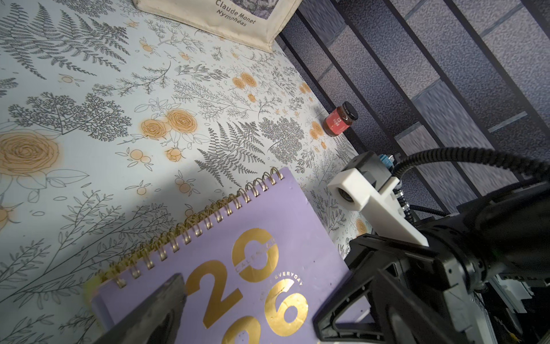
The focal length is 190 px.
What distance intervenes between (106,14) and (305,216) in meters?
0.388

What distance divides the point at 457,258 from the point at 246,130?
31.6 centimetres

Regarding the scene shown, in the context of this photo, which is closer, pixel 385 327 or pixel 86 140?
pixel 385 327

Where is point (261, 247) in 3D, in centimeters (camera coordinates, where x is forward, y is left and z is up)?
(15.5, 1.3, -5.8)

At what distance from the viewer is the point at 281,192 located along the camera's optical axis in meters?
0.169

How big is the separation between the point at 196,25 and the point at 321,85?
0.439 meters

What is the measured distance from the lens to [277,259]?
0.157 m

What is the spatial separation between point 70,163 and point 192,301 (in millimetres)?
167

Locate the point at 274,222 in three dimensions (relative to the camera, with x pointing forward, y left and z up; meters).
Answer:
(0.162, 0.003, -0.041)

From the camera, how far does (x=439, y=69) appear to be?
519 millimetres

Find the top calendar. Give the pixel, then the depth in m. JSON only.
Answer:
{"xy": [268, 214], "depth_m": 0.162}

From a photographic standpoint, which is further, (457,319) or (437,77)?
(437,77)

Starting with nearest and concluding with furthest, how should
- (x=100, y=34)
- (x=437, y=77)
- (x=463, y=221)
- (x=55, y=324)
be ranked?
(x=55, y=324), (x=463, y=221), (x=100, y=34), (x=437, y=77)

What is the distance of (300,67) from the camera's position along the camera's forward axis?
703 mm

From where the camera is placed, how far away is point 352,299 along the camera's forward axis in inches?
6.36

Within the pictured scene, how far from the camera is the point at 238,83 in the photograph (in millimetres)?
409

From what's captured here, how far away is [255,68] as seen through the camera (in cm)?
48.3

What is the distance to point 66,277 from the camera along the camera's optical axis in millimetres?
147
